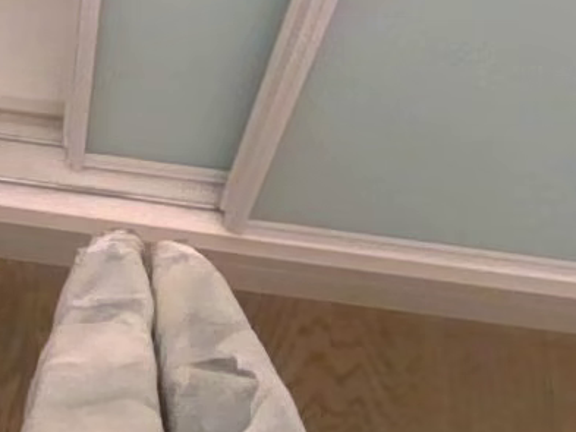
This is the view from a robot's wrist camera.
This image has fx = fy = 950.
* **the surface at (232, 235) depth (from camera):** 78 cm
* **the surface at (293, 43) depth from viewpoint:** 60 cm
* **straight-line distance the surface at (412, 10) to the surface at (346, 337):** 35 cm
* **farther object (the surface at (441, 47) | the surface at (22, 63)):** the surface at (22, 63)
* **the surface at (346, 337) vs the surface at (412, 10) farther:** the surface at (346, 337)
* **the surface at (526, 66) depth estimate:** 63 cm
